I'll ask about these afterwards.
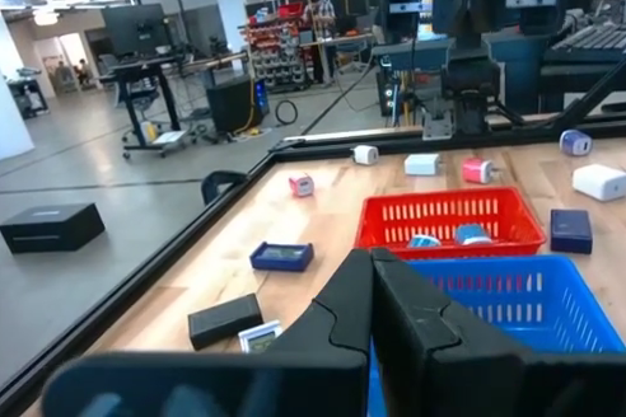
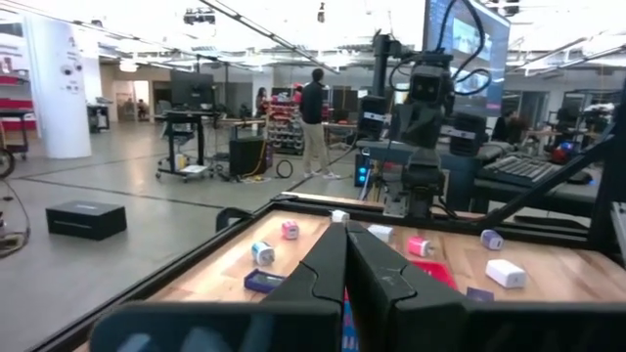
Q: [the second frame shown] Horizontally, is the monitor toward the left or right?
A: Right
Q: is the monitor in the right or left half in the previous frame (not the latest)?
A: Left
